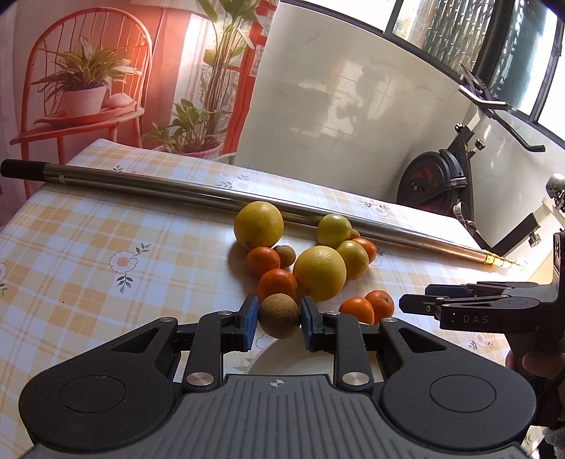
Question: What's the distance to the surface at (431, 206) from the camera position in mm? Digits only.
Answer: 1164

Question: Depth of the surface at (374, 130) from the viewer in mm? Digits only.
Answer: 1364

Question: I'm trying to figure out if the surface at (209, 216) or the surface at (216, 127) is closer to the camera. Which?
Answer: surface at (209, 216)

